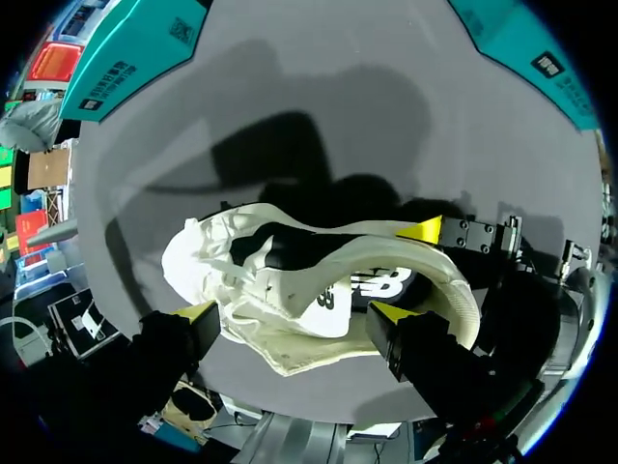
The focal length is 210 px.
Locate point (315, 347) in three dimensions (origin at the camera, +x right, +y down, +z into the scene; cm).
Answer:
(0.9, 7.7, 11.9)

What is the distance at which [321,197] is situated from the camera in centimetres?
19.0

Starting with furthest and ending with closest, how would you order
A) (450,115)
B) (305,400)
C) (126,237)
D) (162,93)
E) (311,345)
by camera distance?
(126,237) > (305,400) > (162,93) > (450,115) > (311,345)

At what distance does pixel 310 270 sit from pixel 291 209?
0.099 m

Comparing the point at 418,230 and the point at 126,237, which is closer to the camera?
the point at 418,230

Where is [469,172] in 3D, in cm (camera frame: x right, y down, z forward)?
(17.0, -5.9, 14.9)

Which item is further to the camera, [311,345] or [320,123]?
[320,123]

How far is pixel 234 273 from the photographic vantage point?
0.430ft

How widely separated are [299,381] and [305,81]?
1.254 ft

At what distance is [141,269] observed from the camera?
28.1cm

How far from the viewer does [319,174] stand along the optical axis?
0.611 ft

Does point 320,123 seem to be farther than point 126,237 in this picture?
No

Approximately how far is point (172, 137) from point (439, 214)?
332mm

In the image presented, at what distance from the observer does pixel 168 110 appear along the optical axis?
21.0 cm

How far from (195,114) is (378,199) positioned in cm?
23.7

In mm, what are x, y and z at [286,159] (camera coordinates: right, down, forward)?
(-15, -69, 190)

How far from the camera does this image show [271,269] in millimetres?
124

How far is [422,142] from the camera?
0.157 m

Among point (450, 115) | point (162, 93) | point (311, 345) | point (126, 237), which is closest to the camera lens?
point (311, 345)

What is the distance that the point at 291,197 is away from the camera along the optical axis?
0.196m

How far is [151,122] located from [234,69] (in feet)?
0.528

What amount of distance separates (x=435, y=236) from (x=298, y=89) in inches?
7.22

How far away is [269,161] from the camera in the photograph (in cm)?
19.4
